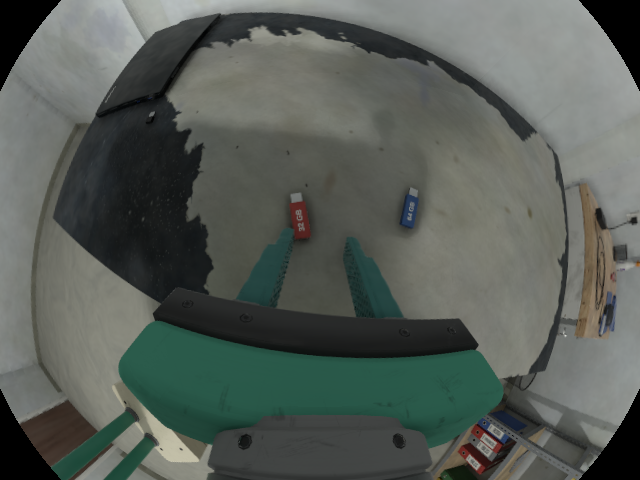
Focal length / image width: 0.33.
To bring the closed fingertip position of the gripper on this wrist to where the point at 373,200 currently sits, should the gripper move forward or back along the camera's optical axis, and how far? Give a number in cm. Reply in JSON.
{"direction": "forward", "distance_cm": 4.2}

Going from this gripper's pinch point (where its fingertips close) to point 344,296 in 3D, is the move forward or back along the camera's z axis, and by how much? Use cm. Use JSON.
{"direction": "forward", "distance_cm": 2.5}

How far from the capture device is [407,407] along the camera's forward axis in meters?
0.04

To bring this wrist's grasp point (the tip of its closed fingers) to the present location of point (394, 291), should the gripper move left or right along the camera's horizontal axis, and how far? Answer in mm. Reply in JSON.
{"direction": "right", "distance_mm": 90}

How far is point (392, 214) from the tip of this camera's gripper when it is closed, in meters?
0.11

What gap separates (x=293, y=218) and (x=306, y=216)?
0.57 inches

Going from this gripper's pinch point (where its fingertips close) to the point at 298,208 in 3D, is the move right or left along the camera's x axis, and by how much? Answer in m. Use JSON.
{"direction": "left", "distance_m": 0.023}

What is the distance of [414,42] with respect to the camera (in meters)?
0.32

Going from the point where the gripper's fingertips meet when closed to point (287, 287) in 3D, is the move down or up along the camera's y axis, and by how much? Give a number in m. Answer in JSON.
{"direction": "down", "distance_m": 0.049}

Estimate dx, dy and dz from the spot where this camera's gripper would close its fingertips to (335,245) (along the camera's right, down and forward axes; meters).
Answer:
(0.018, 0.002, 0.032)

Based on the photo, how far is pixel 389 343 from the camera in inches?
2.58

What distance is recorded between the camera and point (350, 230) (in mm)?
243

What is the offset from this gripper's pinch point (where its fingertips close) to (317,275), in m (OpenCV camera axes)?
(-0.002, 0.036, 0.026)

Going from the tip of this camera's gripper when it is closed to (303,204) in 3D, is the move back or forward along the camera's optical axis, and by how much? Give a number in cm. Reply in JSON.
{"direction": "forward", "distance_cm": 2.6}

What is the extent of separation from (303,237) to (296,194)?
50 mm

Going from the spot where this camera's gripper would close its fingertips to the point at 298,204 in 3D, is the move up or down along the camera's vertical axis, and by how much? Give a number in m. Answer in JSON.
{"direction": "up", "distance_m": 0.044}

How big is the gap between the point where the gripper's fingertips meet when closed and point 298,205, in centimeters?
5.5

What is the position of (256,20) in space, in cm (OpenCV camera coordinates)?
(-15.0, -51.9, 29.2)

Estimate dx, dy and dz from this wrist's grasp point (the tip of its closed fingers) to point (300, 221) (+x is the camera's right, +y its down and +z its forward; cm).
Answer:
(-2.0, -2.4, 2.4)
